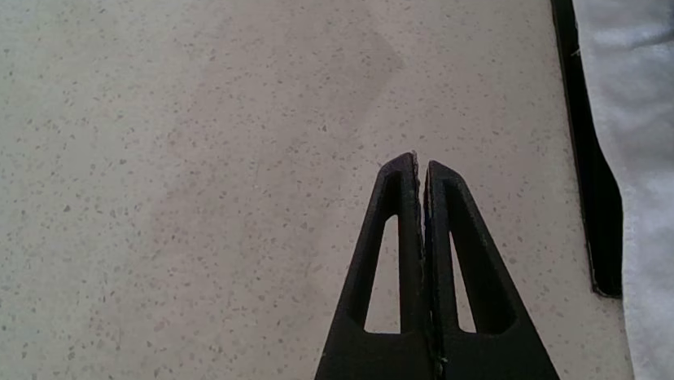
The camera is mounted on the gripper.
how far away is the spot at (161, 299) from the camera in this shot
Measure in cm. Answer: 31.4 centimeters
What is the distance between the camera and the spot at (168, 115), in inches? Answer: 15.4 inches
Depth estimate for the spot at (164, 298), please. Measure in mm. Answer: 315 millimeters
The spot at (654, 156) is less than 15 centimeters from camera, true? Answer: no
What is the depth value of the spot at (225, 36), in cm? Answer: 43.6 centimeters
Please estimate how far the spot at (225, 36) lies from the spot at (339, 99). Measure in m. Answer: 0.115 meters
